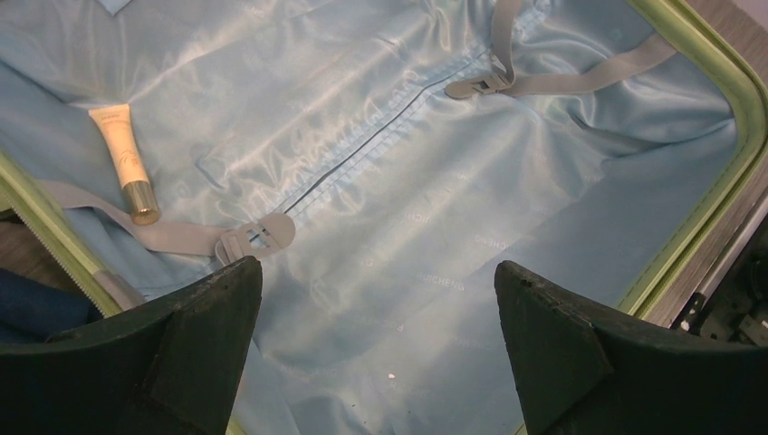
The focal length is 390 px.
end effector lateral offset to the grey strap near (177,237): left: 15.4 centimeters
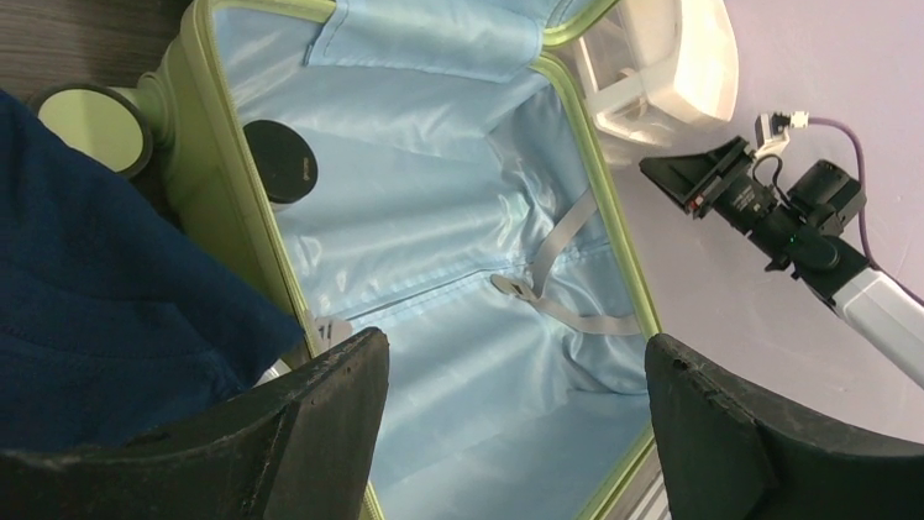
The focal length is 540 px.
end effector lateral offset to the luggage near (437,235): left: 8.0 centimeters
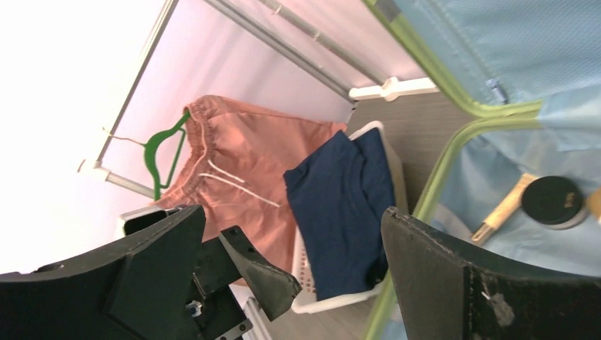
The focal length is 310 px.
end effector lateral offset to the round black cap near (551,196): right: 31.3 centimeters
